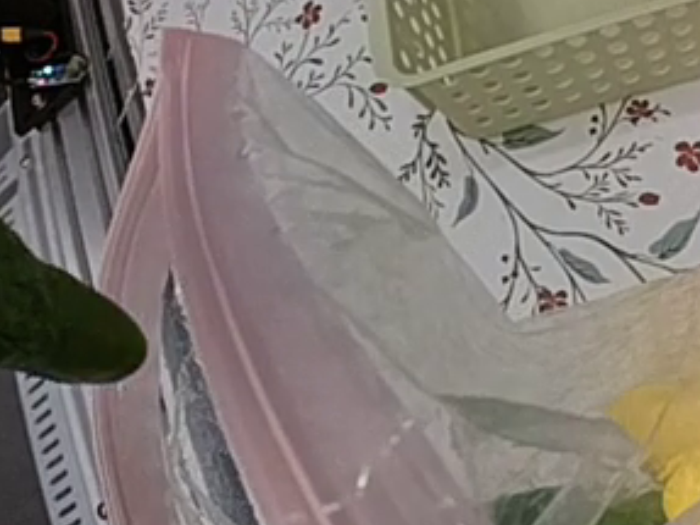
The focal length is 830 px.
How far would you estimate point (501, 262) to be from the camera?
1.301 feet

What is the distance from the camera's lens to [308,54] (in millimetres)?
494

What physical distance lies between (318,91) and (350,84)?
0.021 meters

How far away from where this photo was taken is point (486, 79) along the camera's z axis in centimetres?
35.6

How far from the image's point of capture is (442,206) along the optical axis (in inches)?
16.56

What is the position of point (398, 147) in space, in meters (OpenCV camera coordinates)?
(0.026, -0.061, 0.444)

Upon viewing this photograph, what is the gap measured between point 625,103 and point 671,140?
31mm

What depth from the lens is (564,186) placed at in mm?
391

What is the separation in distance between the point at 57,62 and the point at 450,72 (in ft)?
1.253

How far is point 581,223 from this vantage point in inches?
15.03

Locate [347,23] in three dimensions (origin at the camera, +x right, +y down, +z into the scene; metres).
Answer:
(-0.003, -0.143, 0.487)

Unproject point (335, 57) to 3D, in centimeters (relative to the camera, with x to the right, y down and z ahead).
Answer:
(-1.0, -12.1, 48.3)

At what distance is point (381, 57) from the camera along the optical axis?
0.359 m

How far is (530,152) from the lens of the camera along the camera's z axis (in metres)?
0.405

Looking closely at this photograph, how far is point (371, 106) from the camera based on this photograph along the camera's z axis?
1.508 ft
